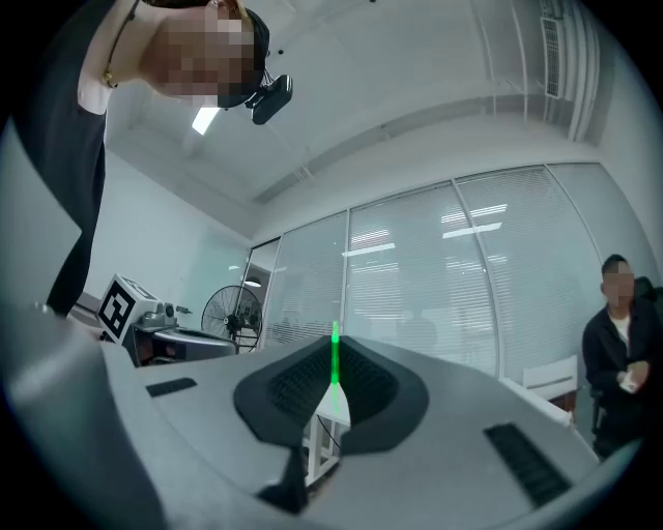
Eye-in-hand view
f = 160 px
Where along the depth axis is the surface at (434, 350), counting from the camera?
Close to 81.1 centimeters.
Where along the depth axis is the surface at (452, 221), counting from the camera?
Close to 105.7 centimeters.
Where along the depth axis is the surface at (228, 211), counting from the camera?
Close to 247.5 centimeters.
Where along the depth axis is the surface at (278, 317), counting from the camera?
Close to 160.1 centimeters.
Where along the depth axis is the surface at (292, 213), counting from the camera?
Close to 233.2 centimeters.
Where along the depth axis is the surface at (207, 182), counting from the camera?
Close to 218.2 centimeters.
